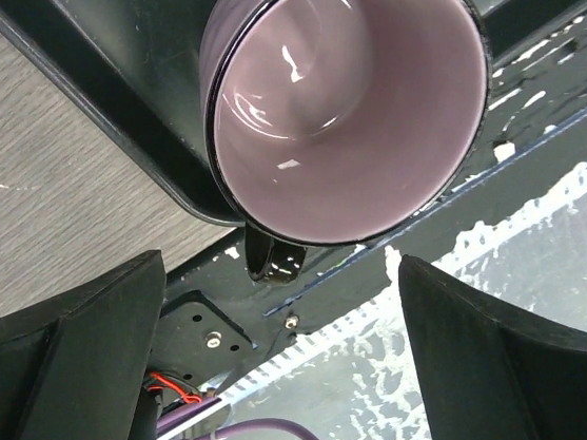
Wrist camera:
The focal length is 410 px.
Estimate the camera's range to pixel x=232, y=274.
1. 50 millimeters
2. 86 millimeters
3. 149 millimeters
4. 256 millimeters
4.

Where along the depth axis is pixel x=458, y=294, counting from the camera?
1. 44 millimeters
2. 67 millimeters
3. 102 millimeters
3.

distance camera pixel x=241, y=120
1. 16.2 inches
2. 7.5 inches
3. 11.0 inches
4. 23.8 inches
2.

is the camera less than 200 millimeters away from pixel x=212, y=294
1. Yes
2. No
2.

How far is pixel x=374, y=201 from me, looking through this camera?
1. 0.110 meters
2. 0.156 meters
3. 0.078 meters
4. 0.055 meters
2.

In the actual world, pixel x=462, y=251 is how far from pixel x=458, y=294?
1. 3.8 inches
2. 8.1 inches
2.

